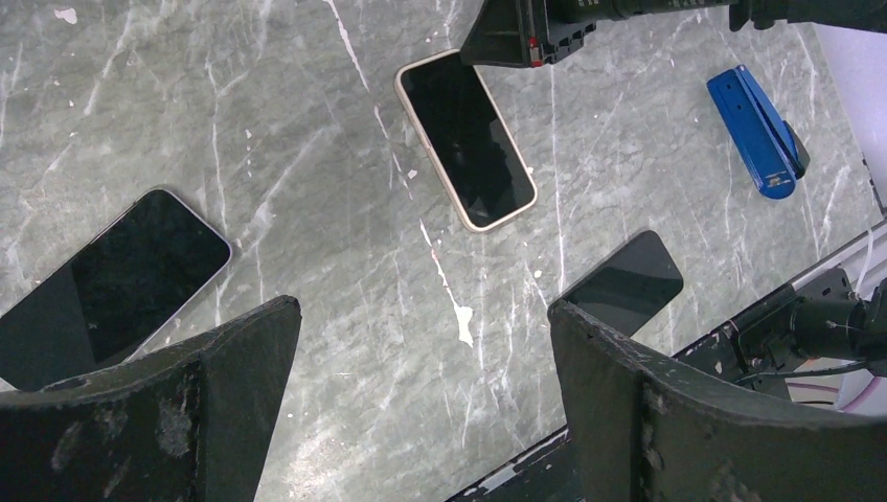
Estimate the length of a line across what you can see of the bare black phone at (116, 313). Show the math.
Physical size ≈ 6.9 cm
Endpoints: (70, 259), (142, 343)
Size in the image = √((142 - 70)² + (343 - 259)²) = 111 px
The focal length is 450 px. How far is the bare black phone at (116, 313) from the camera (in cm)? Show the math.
Distance = focal length × physical size / size in the image = 450 × 6.9 / 111 = 28.0 cm
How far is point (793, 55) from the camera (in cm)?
55.9
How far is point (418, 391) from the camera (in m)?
0.361
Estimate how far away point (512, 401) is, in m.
0.387
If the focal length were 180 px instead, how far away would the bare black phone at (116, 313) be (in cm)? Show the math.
Distance = focal length × physical size / size in the image = 180 × 6.9 / 111 = 11.2 cm
